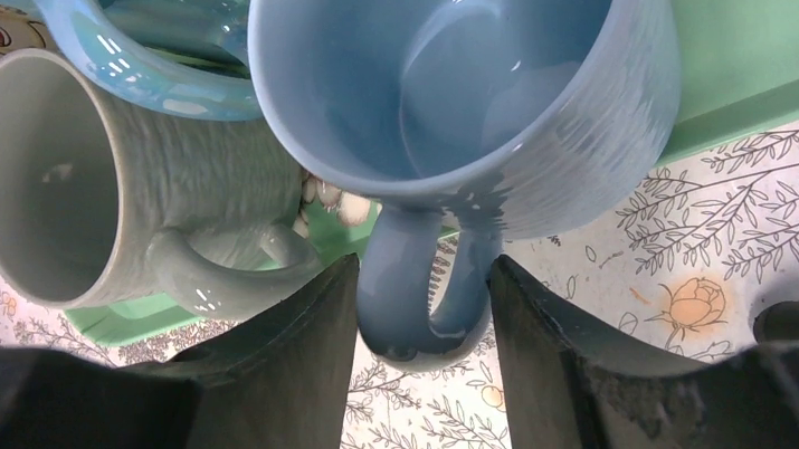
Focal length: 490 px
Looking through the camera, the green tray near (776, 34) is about 15.2 centimetres away.
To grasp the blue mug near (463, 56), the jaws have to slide right.
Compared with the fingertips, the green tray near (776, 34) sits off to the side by 11.2 centimetres to the right.
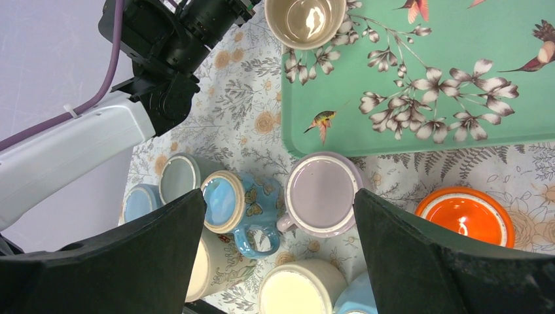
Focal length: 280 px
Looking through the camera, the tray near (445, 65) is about 35.8 centimetres away.
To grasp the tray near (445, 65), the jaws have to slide right.
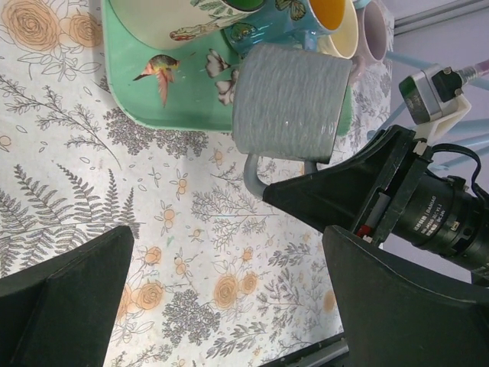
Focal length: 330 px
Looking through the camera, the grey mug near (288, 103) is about 25.1 centimetres away.
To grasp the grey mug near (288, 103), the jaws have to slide right.
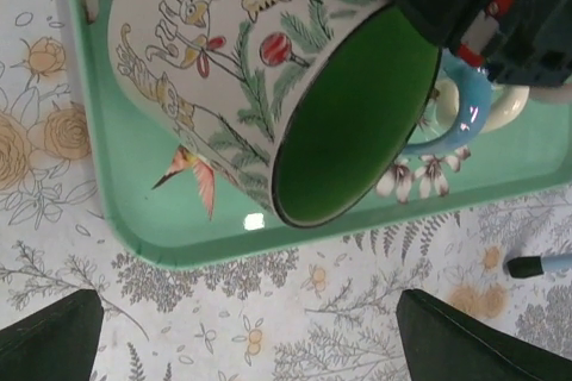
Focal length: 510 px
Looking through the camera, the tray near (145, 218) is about 28.5 centimetres away.
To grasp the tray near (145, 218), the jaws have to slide left.
